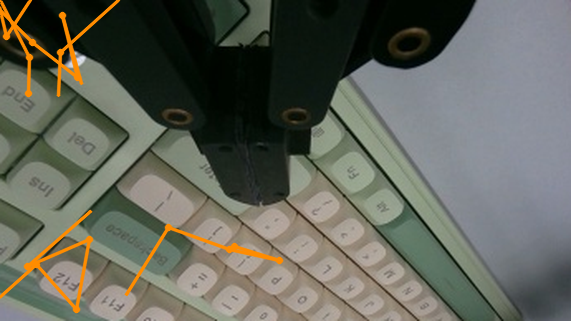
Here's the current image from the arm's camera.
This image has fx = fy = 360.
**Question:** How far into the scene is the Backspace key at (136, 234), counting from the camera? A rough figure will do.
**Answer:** Around 13 centimeters.

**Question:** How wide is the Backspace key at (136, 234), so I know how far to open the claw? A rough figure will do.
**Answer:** The Backspace key at (136, 234): about 2 centimeters.

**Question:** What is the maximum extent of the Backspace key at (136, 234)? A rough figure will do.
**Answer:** 4 centimeters or so.

